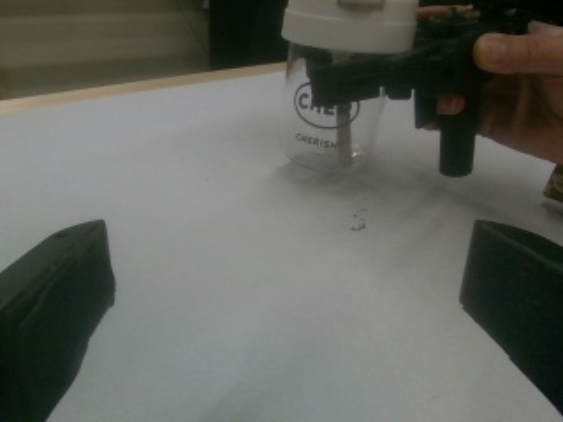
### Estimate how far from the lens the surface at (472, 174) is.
That's 35.6 cm.

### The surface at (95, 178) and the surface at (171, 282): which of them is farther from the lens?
The surface at (95, 178), by depth.

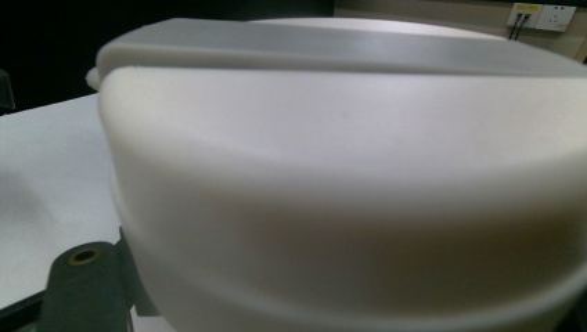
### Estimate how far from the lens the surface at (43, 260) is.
That's 18.0 cm.

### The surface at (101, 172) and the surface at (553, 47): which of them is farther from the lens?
The surface at (553, 47), by depth.

